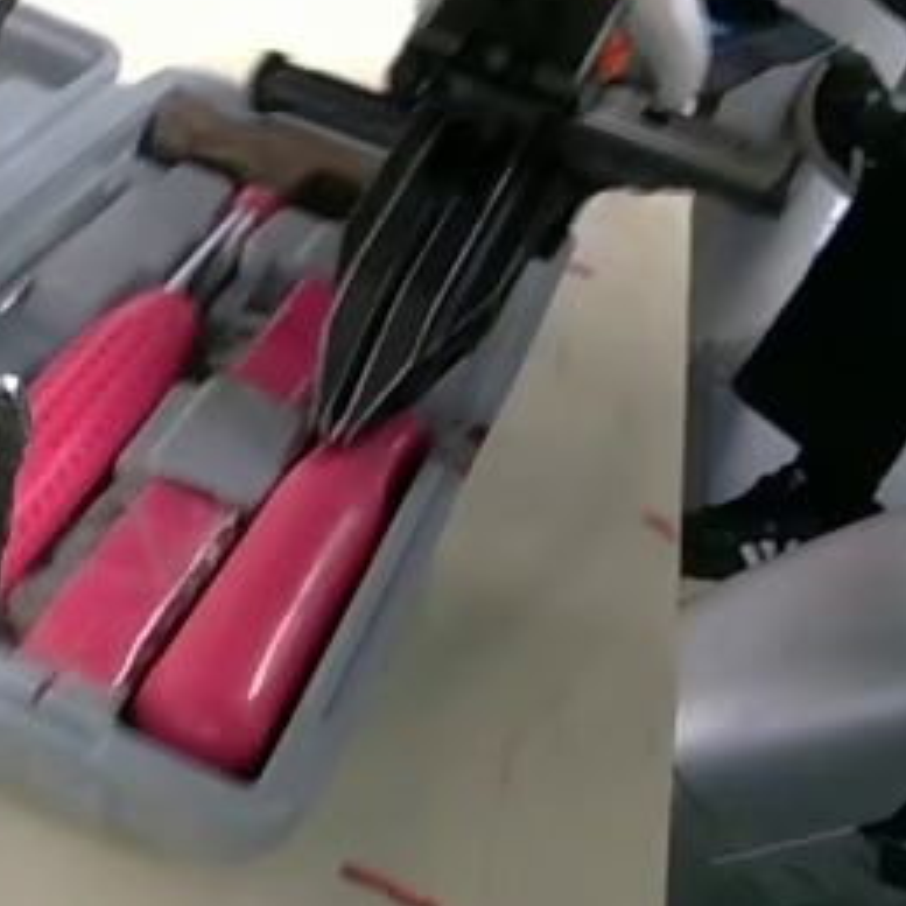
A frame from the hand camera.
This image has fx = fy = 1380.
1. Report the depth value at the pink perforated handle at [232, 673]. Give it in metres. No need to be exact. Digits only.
0.21
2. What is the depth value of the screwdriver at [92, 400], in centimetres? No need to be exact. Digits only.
25
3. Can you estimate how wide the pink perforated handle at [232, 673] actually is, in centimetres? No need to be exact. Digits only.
2
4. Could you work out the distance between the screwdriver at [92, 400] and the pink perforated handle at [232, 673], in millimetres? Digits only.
63
